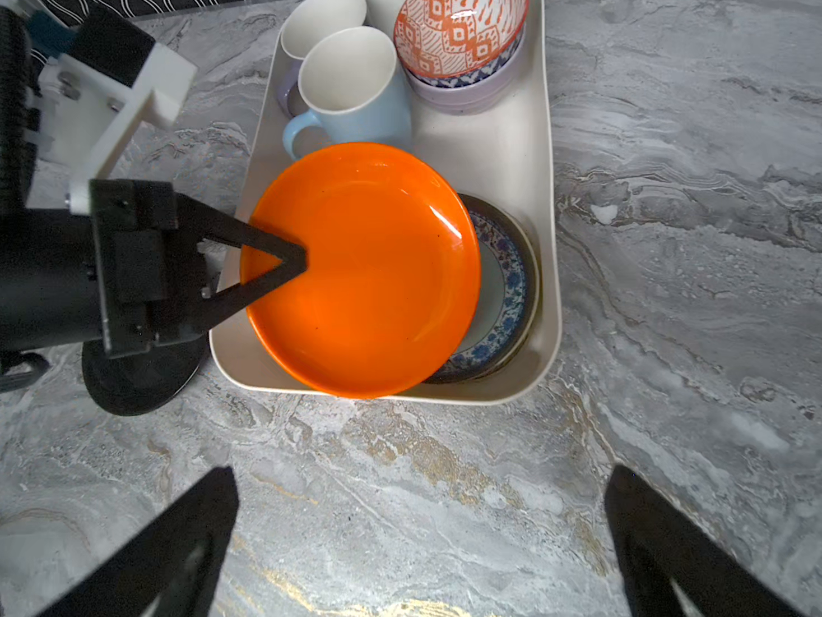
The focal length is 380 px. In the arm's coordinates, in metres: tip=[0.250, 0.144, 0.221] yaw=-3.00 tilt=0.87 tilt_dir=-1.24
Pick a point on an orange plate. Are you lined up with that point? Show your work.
Orange plate: pixel (362, 326)
Spot straight below the gripper: (479, 452)
Gap right in the picture ≈ -0.060 m
Gap up in the picture ≈ 0.071 m
Picture right, in the arm's axes = (cos(yaw), sin(yaw)) = (cos(-3.00), sin(-3.00)) = (-0.990, -0.141)
Picture up, in the arm's axes = (-sin(yaw), cos(yaw)) = (0.141, -0.990)
Move = gap right · picture right + gap up · picture up = -0.060 · (-0.990, -0.141) + 0.071 · (0.141, -0.990) = (0.069, -0.062) m
Goal = tip + move = (0.250, 0.144) + (0.069, -0.062) = (0.319, 0.082) m
Distance to move = √(0.069² + (-0.062)²) = 0.093 m
Lined up (within 0.02 m)? 0.093 ≥ 0.02, so no
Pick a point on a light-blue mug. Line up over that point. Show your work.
Light-blue mug: pixel (351, 64)
Spot straight below the gripper: (479, 452)
Gap right in the picture ≈ -0.082 m
Gap up in the picture ≈ 0.285 m
Picture right, in the arm's axes = (cos(yaw), sin(yaw)) = (cos(-3.00), sin(-3.00)) = (-0.990, -0.141)
Picture up, in the arm's axes = (-sin(yaw), cos(yaw)) = (0.141, -0.990)
Move = gap right · picture right + gap up · picture up = -0.082 · (-0.990, -0.141) + 0.285 · (0.141, -0.990) = (0.121, -0.271) m
Goal = tip + move = (0.250, 0.144) + (0.121, -0.271) = (0.371, -0.127) m
Distance to move = √(0.121² + (-0.271)²) = 0.297 m
Lined up before moving (within 0.02 m)? 0.297 ≥ 0.02, so no
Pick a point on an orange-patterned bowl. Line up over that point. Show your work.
Orange-patterned bowl: pixel (459, 27)
Spot straight below the gripper: (479, 452)
Gap right in the picture ≈ 0.010 m (measured in the arm's xy plane; from this camera angle, the point appears left of the landing spot)
Gap up in the picture ≈ 0.351 m
Picture right, in the arm's axes = (cos(yaw), sin(yaw)) = (cos(-3.00), sin(-3.00)) = (-0.990, -0.141)
Picture up, in the arm's axes = (-sin(yaw), cos(yaw)) = (0.141, -0.990)
Move = gap right · picture right + gap up · picture up = 0.010 · (-0.990, -0.141) + 0.351 · (0.141, -0.990) = (0.040, -0.349) m
Goal = tip + move = (0.250, 0.144) + (0.040, -0.349) = (0.290, -0.205) m
Distance to move = √(0.040² + (-0.349)²) = 0.351 m
Lined up before moving (within 0.02 m)? 0.351 ≥ 0.02, so no
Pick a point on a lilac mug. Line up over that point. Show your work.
Lilac mug: pixel (335, 10)
Spot straight below the gripper: (479, 452)
Gap right in the picture ≈ -0.104 m
Gap up in the picture ≈ 0.364 m
Picture right, in the arm's axes = (cos(yaw), sin(yaw)) = (cos(-3.00), sin(-3.00)) = (-0.990, -0.141)
Picture up, in the arm's axes = (-sin(yaw), cos(yaw)) = (0.141, -0.990)
Move = gap right · picture right + gap up · picture up = -0.104 · (-0.990, -0.141) + 0.364 · (0.141, -0.990) = (0.154, -0.346) m
Goal = tip + move = (0.250, 0.144) + (0.154, -0.346) = (0.404, -0.202) m
Distance to move = √(0.154² + (-0.346)²) = 0.379 m
Lined up before moving (within 0.02 m)? 0.379 ≥ 0.02, so no
